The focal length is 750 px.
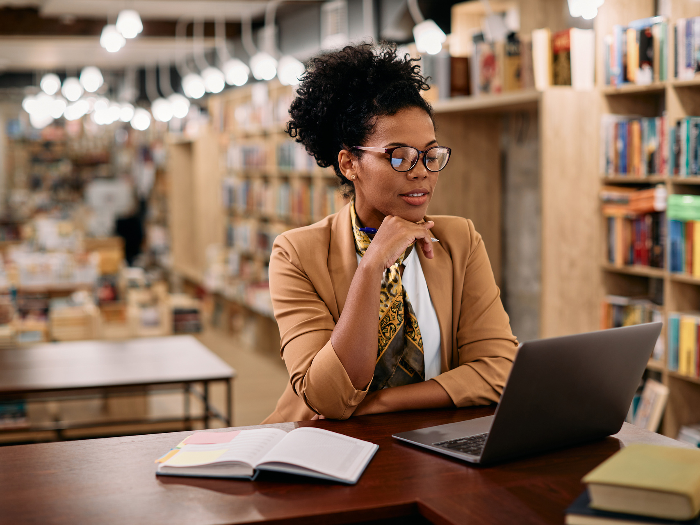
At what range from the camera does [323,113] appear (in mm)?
1841

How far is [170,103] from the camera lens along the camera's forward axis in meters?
8.03

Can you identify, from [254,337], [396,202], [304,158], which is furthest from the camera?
[254,337]

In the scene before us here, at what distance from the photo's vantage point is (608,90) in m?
3.56

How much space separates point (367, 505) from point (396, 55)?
1.17m

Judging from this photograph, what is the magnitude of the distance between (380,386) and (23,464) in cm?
79

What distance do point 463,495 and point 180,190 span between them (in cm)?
990

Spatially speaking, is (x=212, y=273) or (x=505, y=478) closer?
(x=505, y=478)

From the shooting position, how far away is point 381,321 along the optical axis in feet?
5.70

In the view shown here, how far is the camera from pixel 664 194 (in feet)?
11.0

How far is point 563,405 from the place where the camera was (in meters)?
1.31

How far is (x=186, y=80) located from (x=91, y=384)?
4.35 meters

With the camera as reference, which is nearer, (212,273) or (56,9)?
(56,9)

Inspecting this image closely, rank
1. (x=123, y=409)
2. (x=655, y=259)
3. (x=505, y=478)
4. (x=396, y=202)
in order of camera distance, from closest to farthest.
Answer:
(x=505, y=478) < (x=396, y=202) < (x=655, y=259) < (x=123, y=409)

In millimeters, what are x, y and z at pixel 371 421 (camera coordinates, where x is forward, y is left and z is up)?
(1579, -45, -336)

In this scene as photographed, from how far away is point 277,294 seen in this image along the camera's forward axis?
1.78 metres

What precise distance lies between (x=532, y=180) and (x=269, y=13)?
402 centimetres

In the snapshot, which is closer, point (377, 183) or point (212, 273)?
point (377, 183)

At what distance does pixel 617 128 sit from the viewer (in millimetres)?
3554

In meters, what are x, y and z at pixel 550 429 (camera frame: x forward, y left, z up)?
(1.32, -0.35, -0.30)

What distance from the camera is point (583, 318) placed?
3691 millimetres

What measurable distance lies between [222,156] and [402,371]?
726cm

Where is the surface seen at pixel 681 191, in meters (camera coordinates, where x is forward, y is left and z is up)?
(3.33, -1.47, 0.31)
